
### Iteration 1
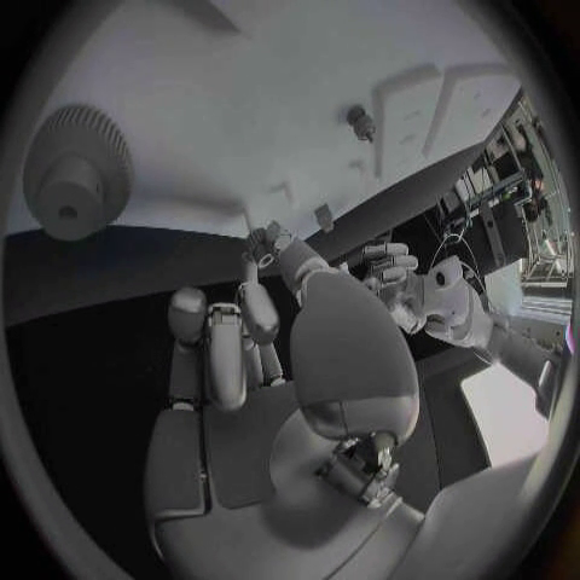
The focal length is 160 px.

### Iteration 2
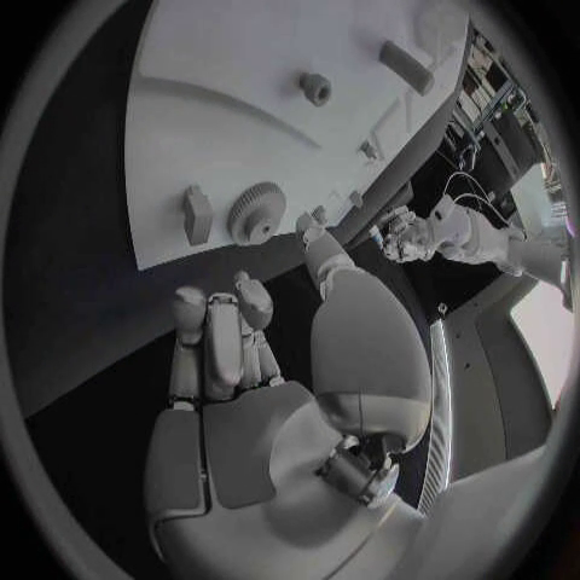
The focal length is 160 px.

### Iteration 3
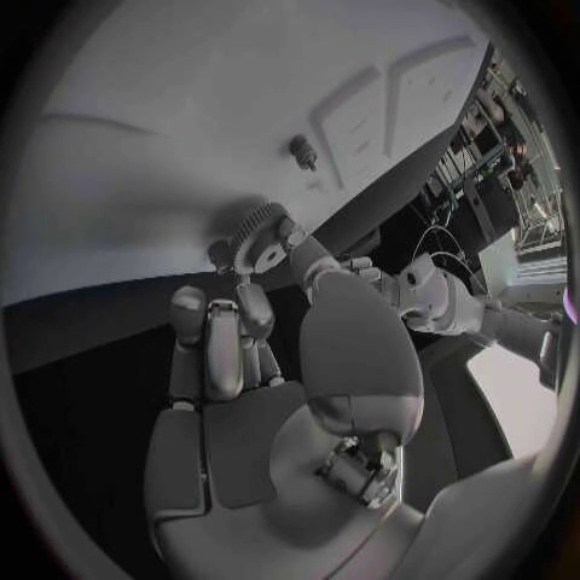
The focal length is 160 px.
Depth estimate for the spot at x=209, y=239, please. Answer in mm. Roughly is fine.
approx. 133 millimetres
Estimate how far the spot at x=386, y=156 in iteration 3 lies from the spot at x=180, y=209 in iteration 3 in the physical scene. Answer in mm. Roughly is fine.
approx. 215 millimetres
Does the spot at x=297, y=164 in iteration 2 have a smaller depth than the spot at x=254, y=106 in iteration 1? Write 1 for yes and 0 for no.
0
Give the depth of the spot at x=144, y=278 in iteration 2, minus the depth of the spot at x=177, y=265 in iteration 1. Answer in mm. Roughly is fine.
-59 millimetres
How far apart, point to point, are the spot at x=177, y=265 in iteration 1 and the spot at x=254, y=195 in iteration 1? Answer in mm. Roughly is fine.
approx. 125 millimetres
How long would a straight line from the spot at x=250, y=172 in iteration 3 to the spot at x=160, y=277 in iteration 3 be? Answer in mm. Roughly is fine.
approx. 124 millimetres
